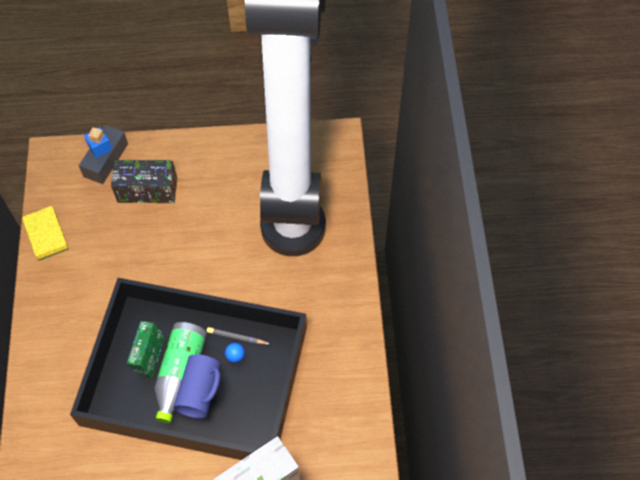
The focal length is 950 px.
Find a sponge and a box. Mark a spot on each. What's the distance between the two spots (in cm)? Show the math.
Sponge: pixel (45, 233), depth ≈ 206.6 cm
Box: pixel (144, 181), depth ≈ 206.8 cm
Difference across the image ≈ 24.4 cm
Depth difference = 206.8 - 206.6 = 0.2 cm
Distance = √(difference across the image² + depth difference²) = √(24.4² + 0.2²) = 24.4 cm
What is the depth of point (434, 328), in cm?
187.3
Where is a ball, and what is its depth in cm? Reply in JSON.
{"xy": [234, 352], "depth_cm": 191.4}
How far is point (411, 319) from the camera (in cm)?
226.5
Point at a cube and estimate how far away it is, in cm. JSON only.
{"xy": [98, 147], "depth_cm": 210.4}
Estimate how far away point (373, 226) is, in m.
2.90
